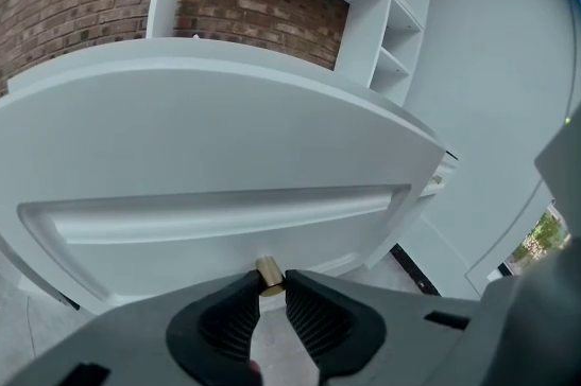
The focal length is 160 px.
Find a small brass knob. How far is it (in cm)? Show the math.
Location: (268, 273)
Edges: (266, 255), (273, 294)
Apparent span = √((273 - 266)² + (294 - 255)²) = 40 px
True span ≈ 2.7 cm
Depth = focal length · true span / apparent span = 160 · 2.7 / 40 = 10.8 cm
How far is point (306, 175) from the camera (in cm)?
9.0
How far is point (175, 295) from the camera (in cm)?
6.3
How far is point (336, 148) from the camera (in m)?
0.086
